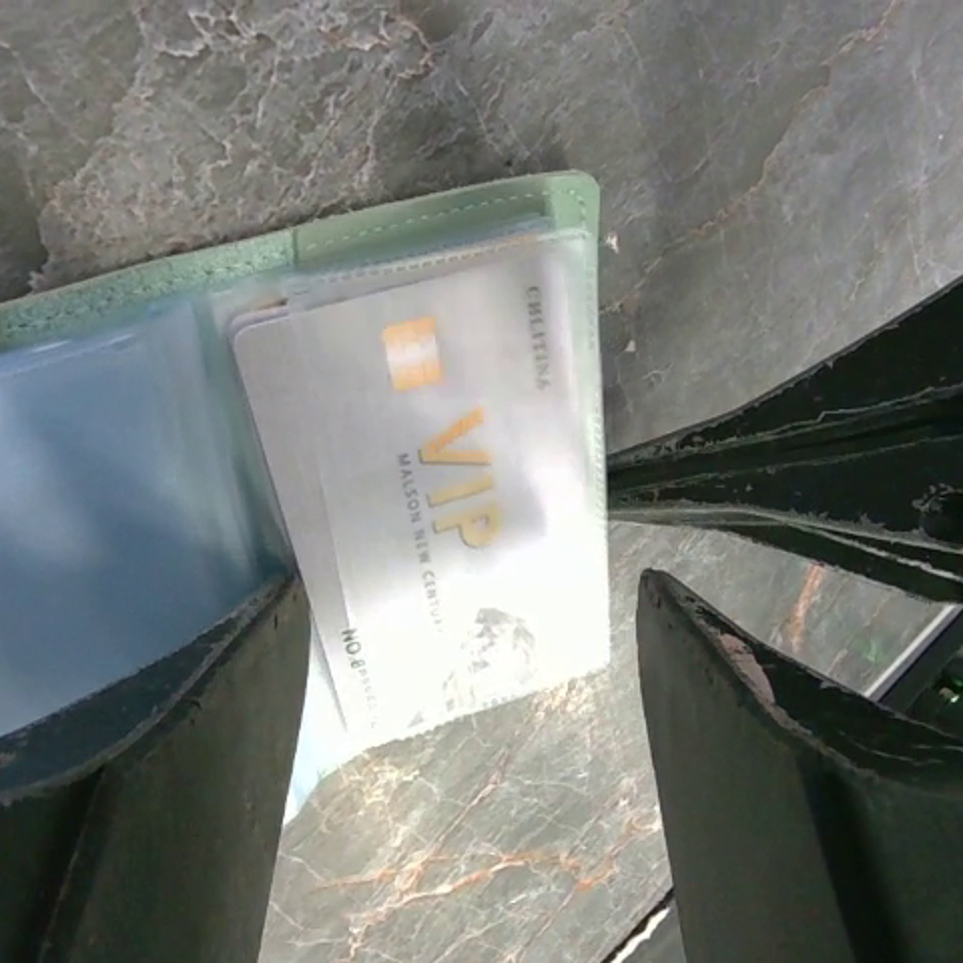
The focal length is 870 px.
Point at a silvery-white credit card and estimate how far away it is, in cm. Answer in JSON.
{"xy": [412, 382], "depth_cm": 13.9}
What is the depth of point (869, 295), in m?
0.246
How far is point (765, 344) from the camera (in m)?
0.222
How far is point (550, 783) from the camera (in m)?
0.225
